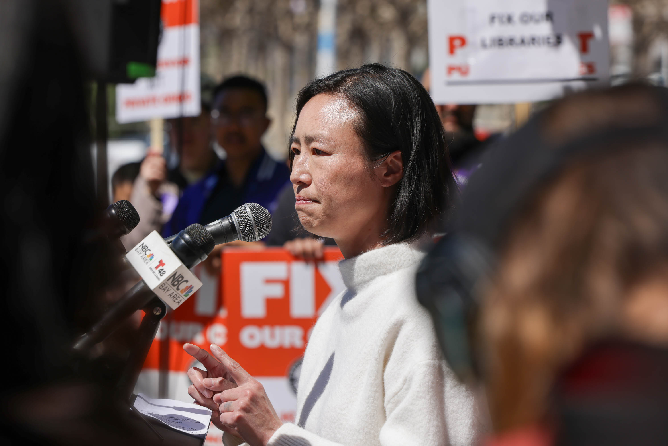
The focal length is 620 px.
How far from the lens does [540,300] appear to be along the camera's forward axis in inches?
20.2

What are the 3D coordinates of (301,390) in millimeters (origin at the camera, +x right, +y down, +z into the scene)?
(-94, 485, 1792)

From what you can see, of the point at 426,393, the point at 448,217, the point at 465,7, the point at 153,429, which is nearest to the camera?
the point at 153,429

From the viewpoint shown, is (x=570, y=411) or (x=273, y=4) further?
(x=273, y=4)

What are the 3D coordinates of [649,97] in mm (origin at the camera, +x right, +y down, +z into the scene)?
(291, -116, 570)

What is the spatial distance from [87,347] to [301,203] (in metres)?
0.80

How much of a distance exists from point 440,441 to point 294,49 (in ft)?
75.5

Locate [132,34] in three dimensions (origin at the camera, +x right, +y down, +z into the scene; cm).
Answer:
(-114, -107, 350)

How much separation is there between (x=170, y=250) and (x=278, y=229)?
8.08 feet

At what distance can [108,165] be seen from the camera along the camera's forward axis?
2482 millimetres

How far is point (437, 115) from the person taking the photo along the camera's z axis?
5.81 ft

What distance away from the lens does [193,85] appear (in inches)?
197

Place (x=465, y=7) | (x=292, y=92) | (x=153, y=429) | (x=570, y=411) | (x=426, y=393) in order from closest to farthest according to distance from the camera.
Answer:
(x=570, y=411) < (x=153, y=429) < (x=426, y=393) < (x=465, y=7) < (x=292, y=92)

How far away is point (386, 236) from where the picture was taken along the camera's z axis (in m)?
1.70

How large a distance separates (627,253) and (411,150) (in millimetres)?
1225

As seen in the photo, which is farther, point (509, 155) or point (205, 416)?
point (205, 416)

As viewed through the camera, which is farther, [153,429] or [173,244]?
[173,244]

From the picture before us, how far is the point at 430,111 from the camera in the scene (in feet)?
5.69

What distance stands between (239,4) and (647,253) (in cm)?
2297

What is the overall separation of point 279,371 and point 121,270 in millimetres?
2682

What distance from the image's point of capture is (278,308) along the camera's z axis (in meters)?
3.67

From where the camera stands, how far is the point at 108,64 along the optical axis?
226 cm

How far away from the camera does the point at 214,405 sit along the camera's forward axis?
156 cm
